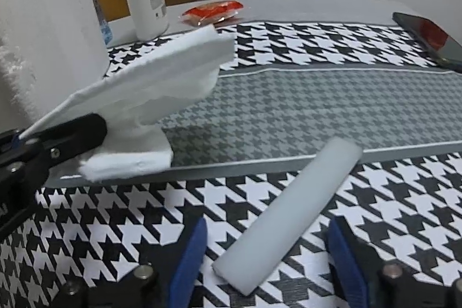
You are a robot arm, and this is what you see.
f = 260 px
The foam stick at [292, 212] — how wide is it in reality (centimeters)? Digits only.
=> 2.3
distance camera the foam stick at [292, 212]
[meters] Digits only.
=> 0.125
